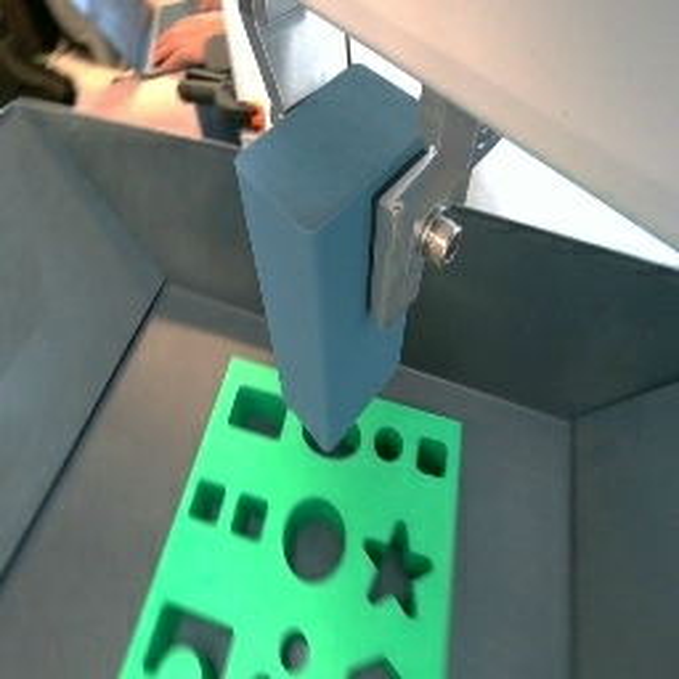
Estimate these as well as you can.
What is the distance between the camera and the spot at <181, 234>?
18.9 inches
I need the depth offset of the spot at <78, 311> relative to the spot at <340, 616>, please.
5.3 inches
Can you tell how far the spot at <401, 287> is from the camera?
5.3 inches
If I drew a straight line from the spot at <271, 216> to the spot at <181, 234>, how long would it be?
15.9 inches
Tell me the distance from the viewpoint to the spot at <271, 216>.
4.5 inches
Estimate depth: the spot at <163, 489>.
16.2 inches
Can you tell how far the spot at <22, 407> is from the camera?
16.0 inches
